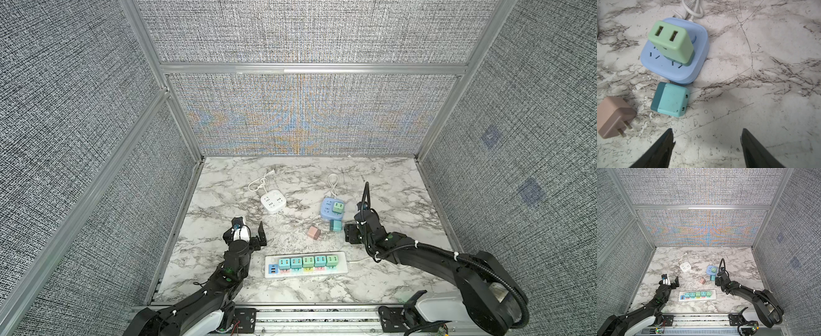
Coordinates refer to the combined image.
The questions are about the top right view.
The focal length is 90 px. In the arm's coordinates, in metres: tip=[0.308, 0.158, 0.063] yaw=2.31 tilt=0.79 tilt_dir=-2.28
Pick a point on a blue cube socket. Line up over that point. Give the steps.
Blue cube socket: pixel (698, 48)
Where the gripper would land: (711, 127)
Gap right in the picture ≈ -0.015 m
Gap up in the picture ≈ 0.108 m
Picture right, in the arm's axes = (cos(yaw), sin(yaw)) = (cos(2.31), sin(2.31)) = (-0.674, 0.739)
Picture up, in the arm's axes = (-sin(yaw), cos(yaw)) = (-0.739, -0.674)
Move = gap right × picture right + gap up × picture up = -0.015 × (-0.674, 0.739) + 0.108 × (-0.739, -0.674) = (-0.070, -0.084) m
Target = tip + move = (0.308, 0.158) + (-0.070, -0.084) = (0.238, 0.074) m
Length of the move = √((-0.070)² + (-0.084)²) = 0.109 m
Lined up already (within 0.02 m)? 0.109 ≥ 0.02, so no
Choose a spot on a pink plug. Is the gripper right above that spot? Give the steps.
Pink plug: pixel (612, 116)
Where the gripper would land: (711, 127)
Gap right in the picture ≈ -0.141 m
Gap up in the picture ≈ 0.015 m
Picture right, in the arm's axes = (cos(yaw), sin(yaw)) = (cos(2.31), sin(2.31)) = (-0.674, 0.739)
Picture up, in the arm's axes = (-sin(yaw), cos(yaw)) = (-0.739, -0.674)
Move = gap right × picture right + gap up × picture up = -0.141 × (-0.674, 0.739) + 0.015 × (-0.739, -0.674) = (0.084, -0.114) m
Target = tip + move = (0.308, 0.158) + (0.084, -0.114) = (0.392, 0.044) m
Length of the move = √(0.084² + (-0.114)²) = 0.142 m
Lined up (within 0.02 m)? 0.142 ≥ 0.02, so no
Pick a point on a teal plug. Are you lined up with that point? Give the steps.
Teal plug: pixel (670, 99)
Where the gripper would land: (711, 127)
Gap right in the picture ≈ -0.054 m
Gap up in the picture ≈ 0.036 m
Picture right, in the arm's axes = (cos(yaw), sin(yaw)) = (cos(2.31), sin(2.31)) = (-0.674, 0.739)
Picture up, in the arm's axes = (-sin(yaw), cos(yaw)) = (-0.739, -0.674)
Move = gap right × picture right + gap up × picture up = -0.054 × (-0.674, 0.739) + 0.036 × (-0.739, -0.674) = (0.010, -0.064) m
Target = tip + move = (0.308, 0.158) + (0.010, -0.064) = (0.318, 0.094) m
Length of the move = √(0.010² + (-0.064)²) = 0.065 m
Lined up (within 0.02 m)? 0.065 ≥ 0.02, so no
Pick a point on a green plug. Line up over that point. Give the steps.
Green plug: pixel (670, 42)
Where the gripper would land: (711, 127)
Gap right in the picture ≈ -0.034 m
Gap up in the picture ≈ 0.083 m
Picture right, in the arm's axes = (cos(yaw), sin(yaw)) = (cos(2.31), sin(2.31)) = (-0.674, 0.739)
Picture up, in the arm's axes = (-sin(yaw), cos(yaw)) = (-0.739, -0.674)
Move = gap right × picture right + gap up × picture up = -0.034 × (-0.674, 0.739) + 0.083 × (-0.739, -0.674) = (-0.038, -0.081) m
Target = tip + move = (0.308, 0.158) + (-0.038, -0.081) = (0.270, 0.077) m
Length of the move = √((-0.038)² + (-0.081)²) = 0.089 m
Lined up already (within 0.02 m)? 0.089 ≥ 0.02, so no
